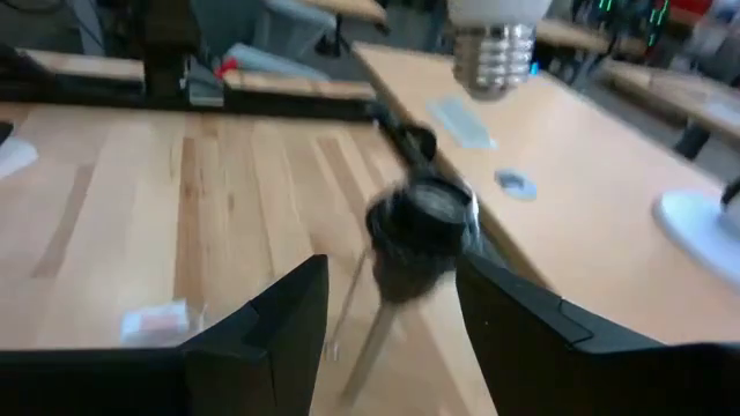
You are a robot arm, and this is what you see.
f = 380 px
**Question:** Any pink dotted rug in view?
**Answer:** No.

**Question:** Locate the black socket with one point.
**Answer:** (422,220)

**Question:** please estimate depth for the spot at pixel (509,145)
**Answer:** About 29.8 inches.

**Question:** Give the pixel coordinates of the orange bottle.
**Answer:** I don't see the orange bottle anywhere in the frame.

